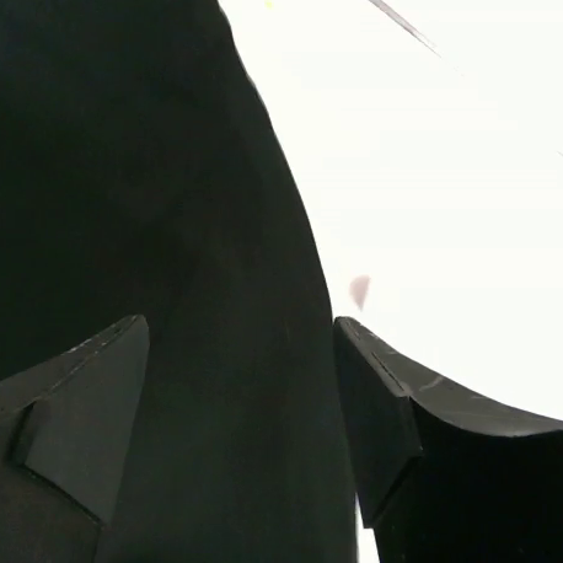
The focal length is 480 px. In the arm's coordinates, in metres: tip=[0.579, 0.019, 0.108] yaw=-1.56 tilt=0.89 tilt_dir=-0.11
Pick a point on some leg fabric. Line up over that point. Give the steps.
Leg fabric: pixel (91, 181)
Where the gripper would land: (227, 307)
Gap right in the picture ≈ -0.062 m
Gap up in the picture ≈ 0.060 m
Picture right, in the arm's axes = (cos(yaw), sin(yaw)) = (cos(-1.56), sin(-1.56)) = (0.011, -1.000)
Picture up, in the arm's axes = (-sin(yaw), cos(yaw)) = (1.000, 0.011)
Move = gap right × picture right + gap up × picture up = -0.062 × (0.011, -1.000) + 0.060 × (1.000, 0.011) = (0.059, 0.063) m
Goal = tip + move = (0.579, 0.019) + (0.059, 0.063) = (0.638, 0.082) m
Distance to move = √(0.059² + 0.063²) = 0.086 m
Lined up before the move (within 0.02 m)? 0.086 ≥ 0.02, so no
